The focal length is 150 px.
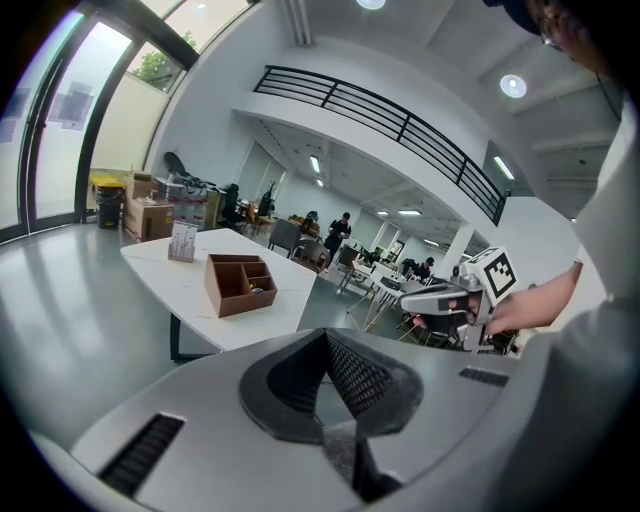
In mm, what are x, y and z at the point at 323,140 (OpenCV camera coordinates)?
(17, -2407, 2757)

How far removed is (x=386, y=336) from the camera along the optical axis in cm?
192.9

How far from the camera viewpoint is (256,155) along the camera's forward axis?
153.50 inches

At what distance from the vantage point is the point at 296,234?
2.093 meters

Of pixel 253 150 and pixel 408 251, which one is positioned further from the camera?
pixel 408 251

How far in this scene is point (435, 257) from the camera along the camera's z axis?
5010 millimetres

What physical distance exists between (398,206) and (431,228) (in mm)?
1489

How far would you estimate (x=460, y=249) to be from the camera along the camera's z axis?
2509mm

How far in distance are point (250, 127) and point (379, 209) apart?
4.576 metres

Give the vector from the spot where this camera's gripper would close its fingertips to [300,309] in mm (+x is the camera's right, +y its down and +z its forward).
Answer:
(-96, 166, 465)

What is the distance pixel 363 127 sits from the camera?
2.078 meters

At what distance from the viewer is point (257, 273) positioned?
530mm

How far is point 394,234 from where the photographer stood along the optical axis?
5283 mm

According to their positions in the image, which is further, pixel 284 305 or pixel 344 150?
pixel 344 150

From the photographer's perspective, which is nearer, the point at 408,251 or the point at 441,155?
the point at 441,155

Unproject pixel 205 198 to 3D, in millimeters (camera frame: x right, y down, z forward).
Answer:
(-2244, -1071, 2380)

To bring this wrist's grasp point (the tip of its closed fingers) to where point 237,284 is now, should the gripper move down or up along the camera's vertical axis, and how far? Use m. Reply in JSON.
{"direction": "down", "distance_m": 0.051}

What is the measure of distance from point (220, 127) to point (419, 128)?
152.25 inches

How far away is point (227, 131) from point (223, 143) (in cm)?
27.0

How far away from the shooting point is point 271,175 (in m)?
4.939

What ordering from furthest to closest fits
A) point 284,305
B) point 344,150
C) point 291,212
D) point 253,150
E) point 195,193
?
point 291,212 → point 253,150 → point 344,150 → point 195,193 → point 284,305

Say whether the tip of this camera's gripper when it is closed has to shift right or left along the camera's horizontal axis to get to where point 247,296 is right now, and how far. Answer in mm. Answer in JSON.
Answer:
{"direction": "left", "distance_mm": 228}

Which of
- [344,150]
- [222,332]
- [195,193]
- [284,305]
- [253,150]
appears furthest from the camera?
[253,150]

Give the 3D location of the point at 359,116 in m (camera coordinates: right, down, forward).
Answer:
(0.677, -2.541, 2.173)

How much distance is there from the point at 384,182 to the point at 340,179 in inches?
64.35

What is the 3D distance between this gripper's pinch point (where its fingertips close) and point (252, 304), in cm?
41.3

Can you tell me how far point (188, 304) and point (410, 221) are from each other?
5861 mm
